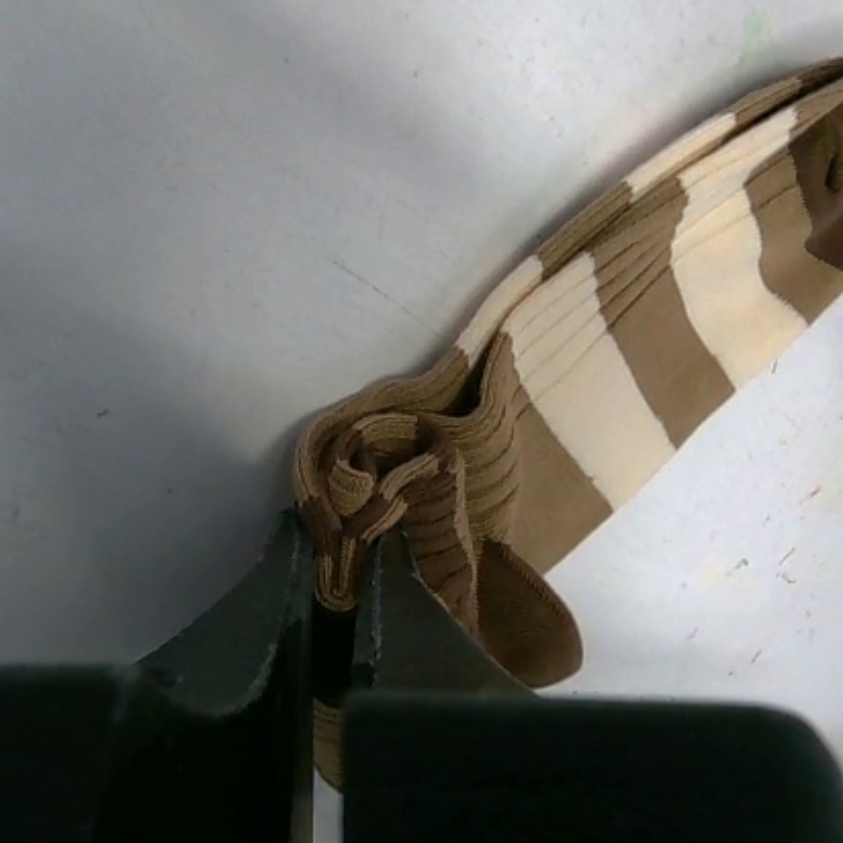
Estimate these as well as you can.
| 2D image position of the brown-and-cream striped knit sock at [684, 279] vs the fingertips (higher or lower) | higher |
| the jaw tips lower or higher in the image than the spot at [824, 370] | lower |
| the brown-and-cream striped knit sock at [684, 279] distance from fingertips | 10.2 cm |
